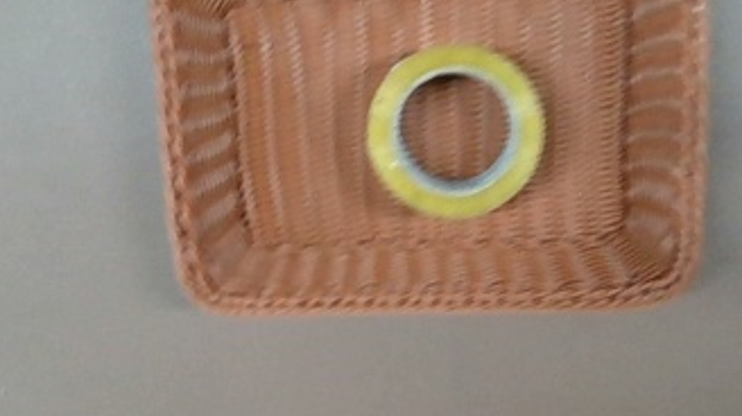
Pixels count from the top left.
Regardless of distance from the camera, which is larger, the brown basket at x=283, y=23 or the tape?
The brown basket.
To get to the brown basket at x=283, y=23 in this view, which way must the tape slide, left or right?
Left.
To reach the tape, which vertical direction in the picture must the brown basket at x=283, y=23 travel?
Down.
